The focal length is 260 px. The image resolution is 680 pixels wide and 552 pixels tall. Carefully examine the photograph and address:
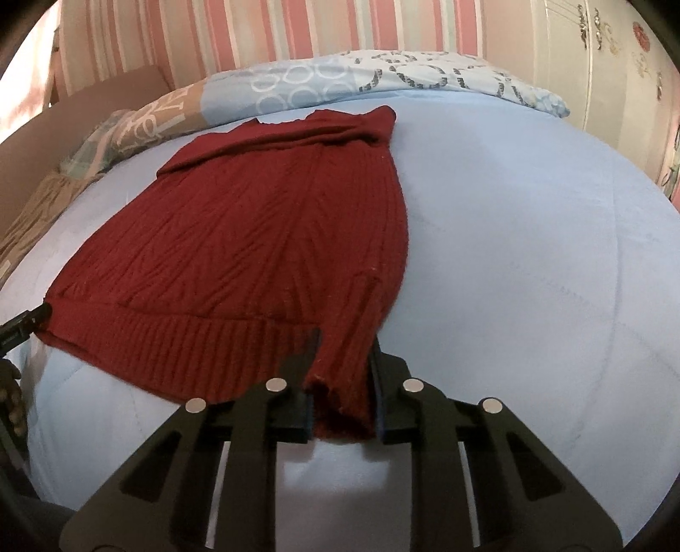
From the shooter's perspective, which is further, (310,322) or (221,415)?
(310,322)

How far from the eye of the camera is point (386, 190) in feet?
0.733

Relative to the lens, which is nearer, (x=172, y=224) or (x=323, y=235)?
(x=323, y=235)

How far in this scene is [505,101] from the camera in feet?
1.873

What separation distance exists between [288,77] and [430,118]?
463 millimetres

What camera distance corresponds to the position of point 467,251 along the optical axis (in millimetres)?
178

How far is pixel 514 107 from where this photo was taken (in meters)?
0.544

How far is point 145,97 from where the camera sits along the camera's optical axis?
109.3 centimetres

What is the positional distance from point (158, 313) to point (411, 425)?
16.3 centimetres

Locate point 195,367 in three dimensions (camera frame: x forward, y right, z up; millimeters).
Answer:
(117, -76, -50)

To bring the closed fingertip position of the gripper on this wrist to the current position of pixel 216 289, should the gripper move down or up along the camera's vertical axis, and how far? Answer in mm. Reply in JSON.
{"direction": "up", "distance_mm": 26}

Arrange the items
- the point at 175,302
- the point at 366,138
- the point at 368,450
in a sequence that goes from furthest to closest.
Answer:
the point at 366,138 → the point at 175,302 → the point at 368,450

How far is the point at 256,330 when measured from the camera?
0.424 feet

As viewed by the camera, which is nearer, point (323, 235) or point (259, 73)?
point (323, 235)

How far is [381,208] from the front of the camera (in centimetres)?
20.0

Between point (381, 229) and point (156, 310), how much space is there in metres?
0.165

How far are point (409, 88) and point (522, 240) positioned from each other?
652 mm

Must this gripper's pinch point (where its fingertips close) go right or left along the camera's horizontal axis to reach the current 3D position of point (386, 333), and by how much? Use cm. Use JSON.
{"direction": "right", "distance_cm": 2.4}

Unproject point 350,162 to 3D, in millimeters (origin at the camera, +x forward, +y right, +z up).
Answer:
(278, 12, 123)

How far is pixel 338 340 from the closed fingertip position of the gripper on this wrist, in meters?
0.032

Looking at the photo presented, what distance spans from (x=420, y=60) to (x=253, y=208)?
2.820 feet

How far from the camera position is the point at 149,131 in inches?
27.29

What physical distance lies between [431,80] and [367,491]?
2.800 feet

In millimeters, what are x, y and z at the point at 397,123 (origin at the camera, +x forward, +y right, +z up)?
(419, 105, 273)

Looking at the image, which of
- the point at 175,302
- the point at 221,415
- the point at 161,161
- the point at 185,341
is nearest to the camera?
the point at 221,415

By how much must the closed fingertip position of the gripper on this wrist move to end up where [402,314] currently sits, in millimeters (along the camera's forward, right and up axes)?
(19, 35, 12)

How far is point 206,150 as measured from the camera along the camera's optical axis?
366 millimetres
